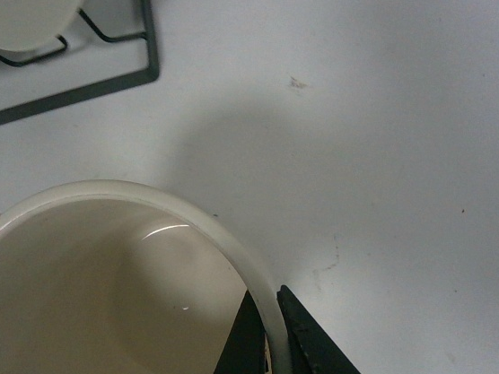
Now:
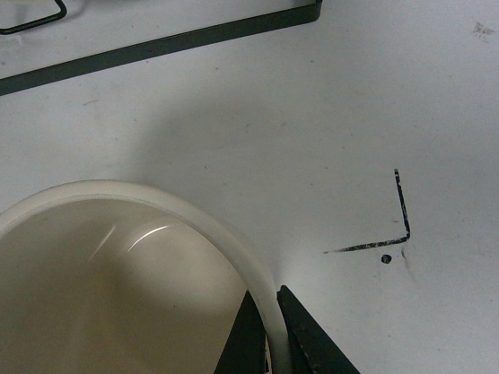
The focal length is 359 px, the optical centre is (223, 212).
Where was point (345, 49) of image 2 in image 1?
[180, 106]
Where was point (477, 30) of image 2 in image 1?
[292, 86]
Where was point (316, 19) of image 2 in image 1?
[157, 80]
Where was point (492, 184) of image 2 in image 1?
[300, 230]
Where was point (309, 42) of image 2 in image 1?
[151, 101]
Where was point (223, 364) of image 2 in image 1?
on the gripper
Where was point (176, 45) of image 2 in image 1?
[45, 107]
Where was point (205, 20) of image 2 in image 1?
[67, 84]
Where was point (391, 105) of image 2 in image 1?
[215, 156]
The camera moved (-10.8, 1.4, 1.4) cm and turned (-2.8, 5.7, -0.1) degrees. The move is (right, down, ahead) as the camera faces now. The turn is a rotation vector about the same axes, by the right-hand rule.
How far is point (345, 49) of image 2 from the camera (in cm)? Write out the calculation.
In image 1: (180, 106)
Lens distortion: small
Without the rotation = (180, 106) rotated by (2.8, -5.7, 0.1) degrees = (142, 84)
Parallax in x = 142 - 345 = -203 px
Pixels from centre = 142 - 223 = -81 px
Depth = (focal length * move right - pixels from centre * move ahead) / parallax = (359 * (-10.8) - (-81) * 1.4) / (-203) = (-3877.2 - (-113.4)) / (-203) = -3763.8 / (-203) = 18.5 cm
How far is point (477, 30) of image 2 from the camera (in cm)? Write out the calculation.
In image 1: (292, 86)
Lens distortion: small
Without the rotation = (292, 86) rotated by (2.8, -5.7, 0.1) degrees = (257, 68)
Parallax in x = 257 - 477 = -220 px
Pixels from centre = 257 - 223 = 34 px
Depth = (focal length * move right - pixels from centre * move ahead) / parallax = (359 * (-10.8) - 34 * 1.4) / (-220) = (-3877.2 - 47.6) / (-220) = -3924.8 / (-220) = 17.8 cm
